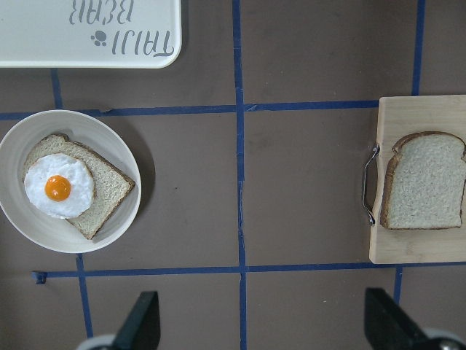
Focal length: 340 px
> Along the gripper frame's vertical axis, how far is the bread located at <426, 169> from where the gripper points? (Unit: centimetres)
Up 3.2cm
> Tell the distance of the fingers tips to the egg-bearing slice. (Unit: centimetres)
38.4cm
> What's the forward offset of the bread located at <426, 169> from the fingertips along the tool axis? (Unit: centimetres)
30.0cm
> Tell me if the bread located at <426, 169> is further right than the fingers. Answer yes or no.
Yes
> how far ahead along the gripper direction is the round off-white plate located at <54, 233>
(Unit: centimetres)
31.7cm
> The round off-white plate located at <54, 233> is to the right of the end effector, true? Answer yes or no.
No
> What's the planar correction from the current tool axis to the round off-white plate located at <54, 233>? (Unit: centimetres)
Left 27.1cm, then down 6.2cm
